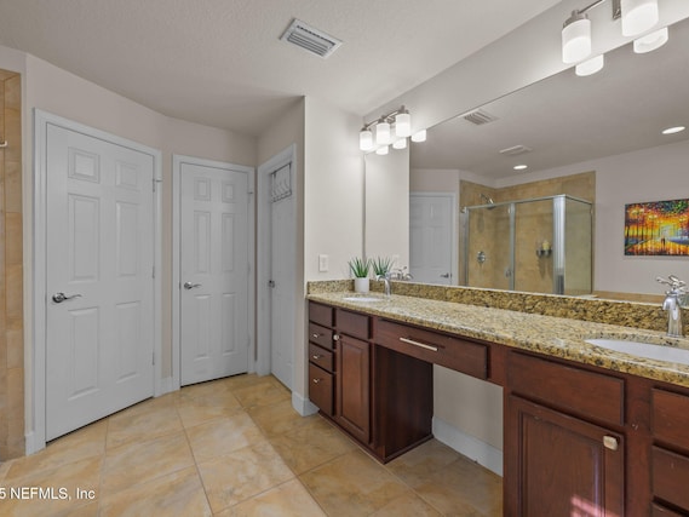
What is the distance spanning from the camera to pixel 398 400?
1.85 metres

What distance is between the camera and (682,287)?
3.69 ft

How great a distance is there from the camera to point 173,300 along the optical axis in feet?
9.05

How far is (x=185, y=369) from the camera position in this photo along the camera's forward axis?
2.83m

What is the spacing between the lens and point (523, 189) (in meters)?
1.62

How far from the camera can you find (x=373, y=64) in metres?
1.95

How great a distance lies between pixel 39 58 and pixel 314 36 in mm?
1693

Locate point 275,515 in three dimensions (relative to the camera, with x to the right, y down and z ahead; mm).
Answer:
(-307, 1146, 1432)

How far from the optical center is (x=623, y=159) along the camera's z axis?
1301mm

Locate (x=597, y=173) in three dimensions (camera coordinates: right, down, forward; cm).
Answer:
(109, -37, 137)

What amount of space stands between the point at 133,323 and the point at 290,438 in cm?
151

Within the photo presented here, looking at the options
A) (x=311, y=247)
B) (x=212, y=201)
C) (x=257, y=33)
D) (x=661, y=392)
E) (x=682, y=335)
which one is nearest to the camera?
(x=661, y=392)

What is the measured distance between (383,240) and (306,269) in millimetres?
619

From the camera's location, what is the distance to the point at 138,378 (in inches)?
99.8

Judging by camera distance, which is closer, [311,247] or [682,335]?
[682,335]

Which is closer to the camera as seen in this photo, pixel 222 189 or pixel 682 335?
pixel 682 335

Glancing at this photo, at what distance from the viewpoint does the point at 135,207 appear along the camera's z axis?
2.49 meters

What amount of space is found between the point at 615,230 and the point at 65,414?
3.23m

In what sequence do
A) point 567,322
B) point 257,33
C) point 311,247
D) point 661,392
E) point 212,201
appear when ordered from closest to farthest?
point 661,392 → point 567,322 → point 257,33 → point 311,247 → point 212,201

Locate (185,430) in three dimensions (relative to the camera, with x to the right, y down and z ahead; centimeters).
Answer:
(-106, 115, 215)

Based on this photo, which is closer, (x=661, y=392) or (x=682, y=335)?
(x=661, y=392)

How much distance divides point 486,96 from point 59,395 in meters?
3.17

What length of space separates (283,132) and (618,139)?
2179 mm
